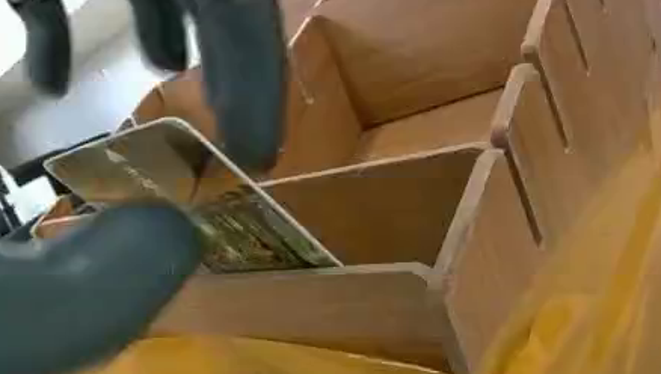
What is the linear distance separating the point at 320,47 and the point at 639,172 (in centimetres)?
12.2

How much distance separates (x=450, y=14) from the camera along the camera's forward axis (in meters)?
0.227

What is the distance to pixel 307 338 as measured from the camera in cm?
13.4

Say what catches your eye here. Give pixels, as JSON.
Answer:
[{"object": "thin printed card", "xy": [207, 205]}]

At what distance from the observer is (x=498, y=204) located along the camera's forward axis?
4.84 inches

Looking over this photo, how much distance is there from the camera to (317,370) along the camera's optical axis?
0.135 meters

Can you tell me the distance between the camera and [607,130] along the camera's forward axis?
0.165 metres

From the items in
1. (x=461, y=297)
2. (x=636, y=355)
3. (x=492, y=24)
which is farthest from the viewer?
(x=492, y=24)

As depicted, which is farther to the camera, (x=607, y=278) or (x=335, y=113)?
(x=335, y=113)

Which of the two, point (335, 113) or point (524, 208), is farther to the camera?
point (335, 113)

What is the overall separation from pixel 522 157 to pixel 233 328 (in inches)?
2.79

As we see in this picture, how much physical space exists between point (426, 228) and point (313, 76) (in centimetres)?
11.4

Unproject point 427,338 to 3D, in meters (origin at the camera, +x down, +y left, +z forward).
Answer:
(0.025, -0.016, 0.115)

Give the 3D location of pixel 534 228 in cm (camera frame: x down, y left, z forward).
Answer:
(0.8, -3.8, 13.2)

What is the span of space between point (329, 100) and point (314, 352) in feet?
0.443

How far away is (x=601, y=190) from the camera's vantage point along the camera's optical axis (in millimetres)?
157

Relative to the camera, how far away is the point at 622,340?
0.150 metres

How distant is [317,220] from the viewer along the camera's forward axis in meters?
0.162
